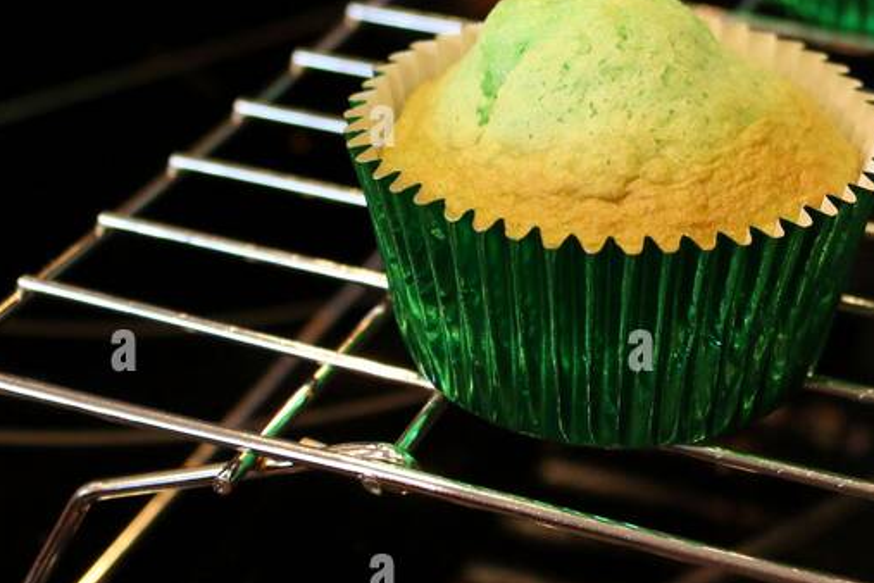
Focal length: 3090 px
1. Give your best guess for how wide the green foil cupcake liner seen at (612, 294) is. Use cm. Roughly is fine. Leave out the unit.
6
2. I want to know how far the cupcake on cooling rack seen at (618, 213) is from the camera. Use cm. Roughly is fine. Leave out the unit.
40
